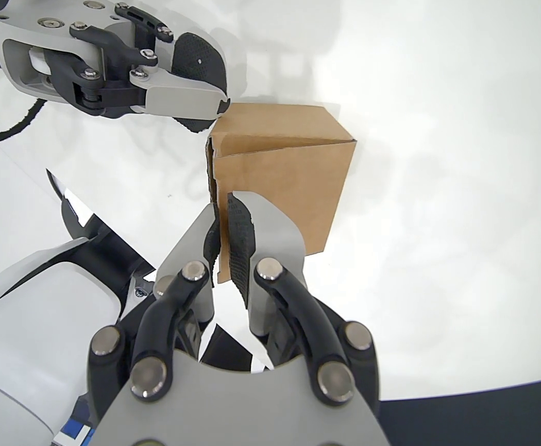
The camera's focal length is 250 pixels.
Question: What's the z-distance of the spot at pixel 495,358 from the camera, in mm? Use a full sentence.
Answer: From where the picture was taken, the spot at pixel 495,358 is about 332 mm away.

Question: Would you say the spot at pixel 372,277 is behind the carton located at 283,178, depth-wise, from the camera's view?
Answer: yes

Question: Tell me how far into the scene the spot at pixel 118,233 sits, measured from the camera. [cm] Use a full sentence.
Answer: Along the camera's viewing axis, the spot at pixel 118,233 is 34.1 cm out.

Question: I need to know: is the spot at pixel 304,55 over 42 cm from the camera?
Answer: no

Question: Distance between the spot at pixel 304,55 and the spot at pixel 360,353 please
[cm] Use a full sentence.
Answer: The segment joining the spot at pixel 304,55 and the spot at pixel 360,353 has a length of 19.3 cm.

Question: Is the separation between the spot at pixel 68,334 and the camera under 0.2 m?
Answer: no

